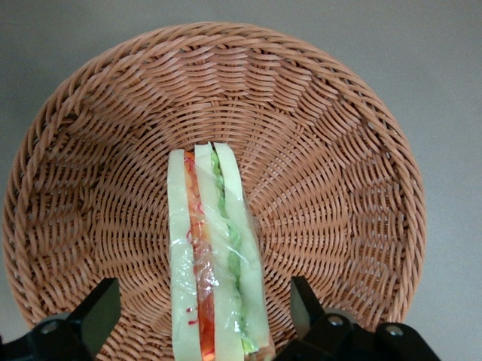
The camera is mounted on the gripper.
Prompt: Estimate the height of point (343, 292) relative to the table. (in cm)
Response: 2.1

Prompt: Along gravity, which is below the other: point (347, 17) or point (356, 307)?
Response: point (347, 17)

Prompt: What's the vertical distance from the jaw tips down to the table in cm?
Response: 9.4

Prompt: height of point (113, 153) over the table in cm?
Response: 1.5

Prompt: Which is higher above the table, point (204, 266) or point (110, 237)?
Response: point (204, 266)

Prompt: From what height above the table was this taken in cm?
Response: 24.8

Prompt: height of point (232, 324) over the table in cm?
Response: 11.9

